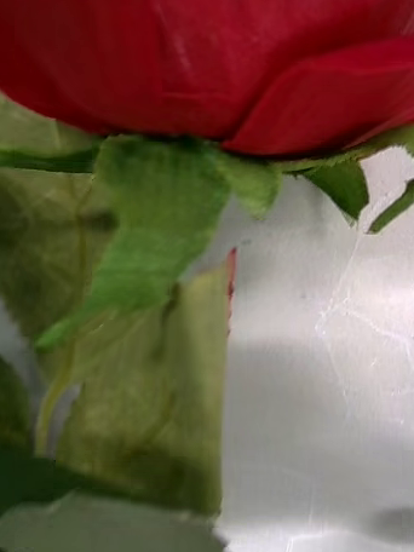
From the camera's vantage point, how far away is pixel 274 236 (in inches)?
3.83

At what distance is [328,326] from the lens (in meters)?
0.10

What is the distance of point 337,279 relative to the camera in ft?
0.32

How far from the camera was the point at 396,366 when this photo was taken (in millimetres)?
100

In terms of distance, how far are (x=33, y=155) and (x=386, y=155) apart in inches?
2.77

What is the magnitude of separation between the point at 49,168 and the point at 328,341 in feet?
0.22

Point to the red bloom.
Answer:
[229, 16]

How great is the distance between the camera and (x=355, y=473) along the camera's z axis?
0.333 ft

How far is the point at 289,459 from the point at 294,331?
0.093 ft

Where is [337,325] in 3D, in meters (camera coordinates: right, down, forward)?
(0.027, 0.010, 0.099)

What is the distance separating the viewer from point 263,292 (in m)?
0.10

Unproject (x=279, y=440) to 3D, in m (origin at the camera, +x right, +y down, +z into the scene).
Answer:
(0.016, 0.035, 0.101)

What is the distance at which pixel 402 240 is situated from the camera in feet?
0.32

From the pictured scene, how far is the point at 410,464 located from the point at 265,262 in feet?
0.18

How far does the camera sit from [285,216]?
97 millimetres
